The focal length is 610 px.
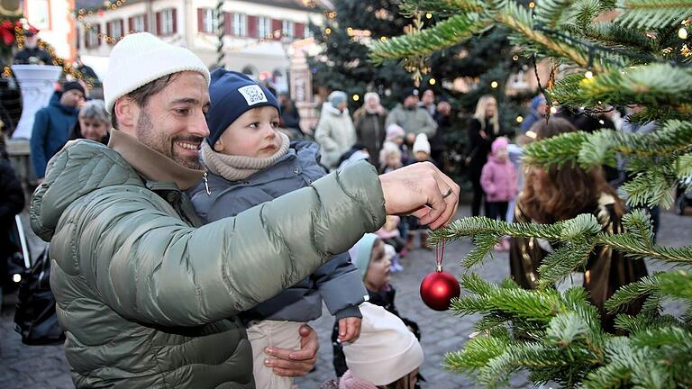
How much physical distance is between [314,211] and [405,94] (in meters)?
10.9

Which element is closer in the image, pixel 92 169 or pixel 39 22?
pixel 92 169

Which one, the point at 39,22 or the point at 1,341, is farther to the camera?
the point at 39,22

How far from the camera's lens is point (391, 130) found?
9.32 m

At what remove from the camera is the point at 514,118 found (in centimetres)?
1178

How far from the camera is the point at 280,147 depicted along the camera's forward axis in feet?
9.49

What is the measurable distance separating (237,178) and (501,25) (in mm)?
1966

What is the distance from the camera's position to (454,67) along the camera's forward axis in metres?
12.0

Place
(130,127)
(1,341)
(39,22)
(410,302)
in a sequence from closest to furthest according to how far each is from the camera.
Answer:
(130,127), (1,341), (410,302), (39,22)

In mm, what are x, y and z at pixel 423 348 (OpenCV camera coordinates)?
(655, 1292, 5168)

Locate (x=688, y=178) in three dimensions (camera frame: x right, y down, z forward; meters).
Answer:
(0.55, -0.03, 0.99)

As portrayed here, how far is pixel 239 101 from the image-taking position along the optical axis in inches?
110

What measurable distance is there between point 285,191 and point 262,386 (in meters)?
0.86

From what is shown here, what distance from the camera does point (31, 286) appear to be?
14.0 ft

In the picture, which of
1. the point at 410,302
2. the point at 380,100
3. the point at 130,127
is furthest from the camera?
the point at 380,100

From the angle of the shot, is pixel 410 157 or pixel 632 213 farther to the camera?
pixel 410 157

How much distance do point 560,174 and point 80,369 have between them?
2.50m

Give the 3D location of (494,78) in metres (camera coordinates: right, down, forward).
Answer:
(2.75, -2.15, 11.40)

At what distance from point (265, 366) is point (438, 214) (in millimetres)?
1517

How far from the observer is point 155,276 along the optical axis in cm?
117

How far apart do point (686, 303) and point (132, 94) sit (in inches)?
60.7

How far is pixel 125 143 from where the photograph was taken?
1.75 m

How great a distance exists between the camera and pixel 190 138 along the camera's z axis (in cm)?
186
